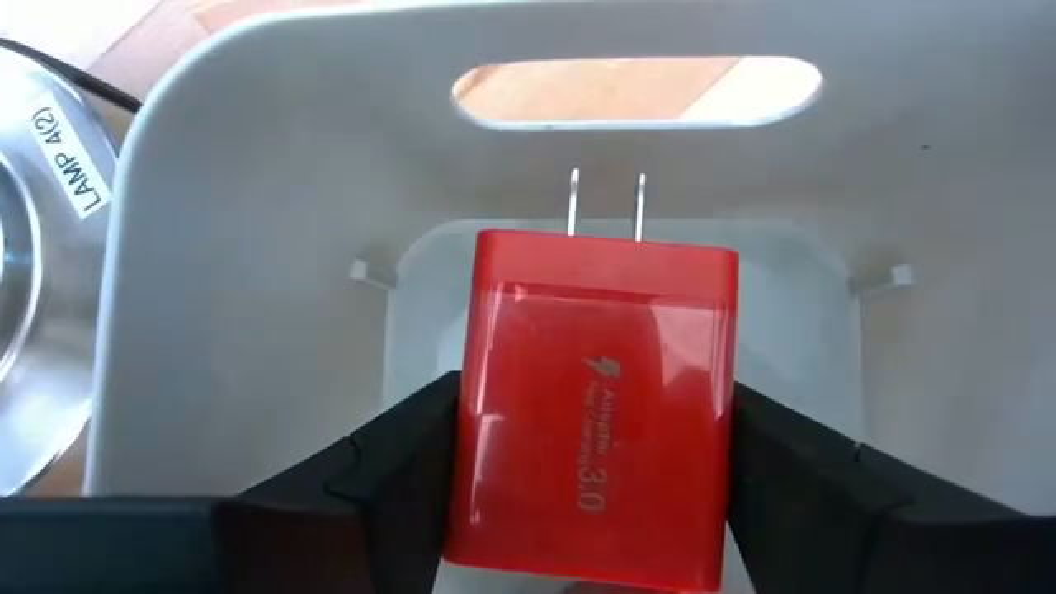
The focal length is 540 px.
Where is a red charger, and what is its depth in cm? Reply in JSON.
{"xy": [588, 494], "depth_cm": 8.2}
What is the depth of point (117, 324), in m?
0.07
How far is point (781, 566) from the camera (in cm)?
7.6
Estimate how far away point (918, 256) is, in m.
0.12
